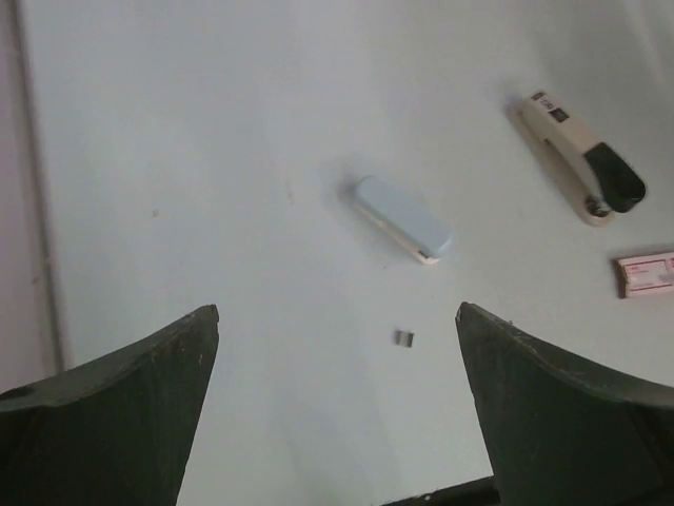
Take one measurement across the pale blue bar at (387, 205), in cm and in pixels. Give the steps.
Physical span: about 10.2 cm
Edge pixels: (358, 181), (443, 250)
Apparent span = sqrt((443 - 358)^2 + (250 - 181)^2) = 109 px
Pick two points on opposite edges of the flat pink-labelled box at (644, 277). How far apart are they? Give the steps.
Physical span: about 3.9 cm
Edge pixels: (642, 255), (647, 294)
Apparent span = sqrt((647 - 642)^2 + (294 - 255)^2) = 39 px
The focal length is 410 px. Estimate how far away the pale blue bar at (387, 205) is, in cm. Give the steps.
Distance = focal length * physical span / apparent span = 410 * 10.2 / 109 = 38.4 cm
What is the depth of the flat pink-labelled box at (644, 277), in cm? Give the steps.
Distance = focal length * physical span / apparent span = 410 * 3.9 / 39 = 41.0 cm
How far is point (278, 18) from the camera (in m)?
0.45
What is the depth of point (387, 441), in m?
0.39
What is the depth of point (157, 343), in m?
0.11
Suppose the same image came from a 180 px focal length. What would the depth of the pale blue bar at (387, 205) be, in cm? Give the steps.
Distance = focal length * physical span / apparent span = 180 * 10.2 / 109 = 16.8 cm
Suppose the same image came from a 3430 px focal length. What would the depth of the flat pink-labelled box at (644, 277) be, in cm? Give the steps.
Distance = focal length * physical span / apparent span = 3430 * 3.9 / 39 = 343.0 cm
